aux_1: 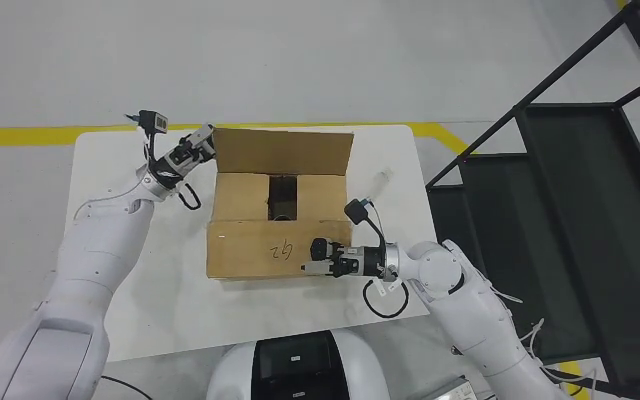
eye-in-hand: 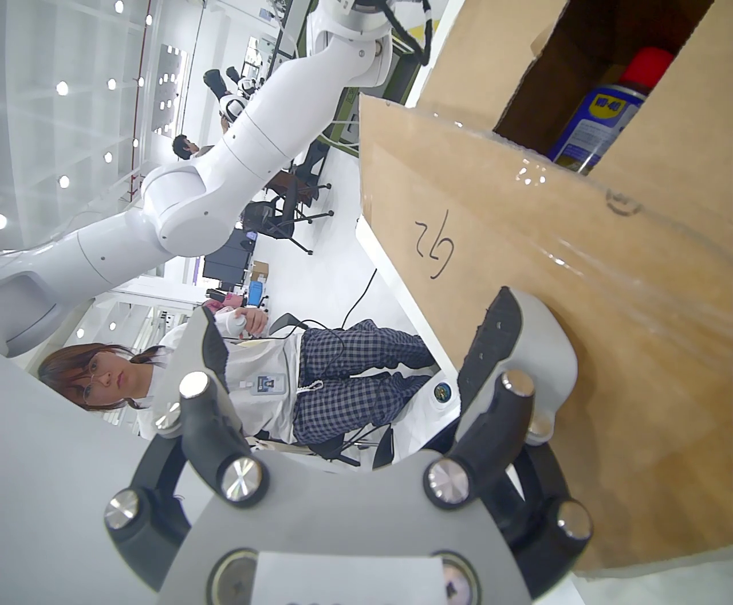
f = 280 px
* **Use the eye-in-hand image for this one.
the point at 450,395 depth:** 0.630 meters
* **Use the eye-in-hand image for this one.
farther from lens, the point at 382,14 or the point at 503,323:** the point at 382,14
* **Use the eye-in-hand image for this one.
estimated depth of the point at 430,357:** 0.979 meters
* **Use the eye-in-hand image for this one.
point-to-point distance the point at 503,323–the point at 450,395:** 0.620 meters
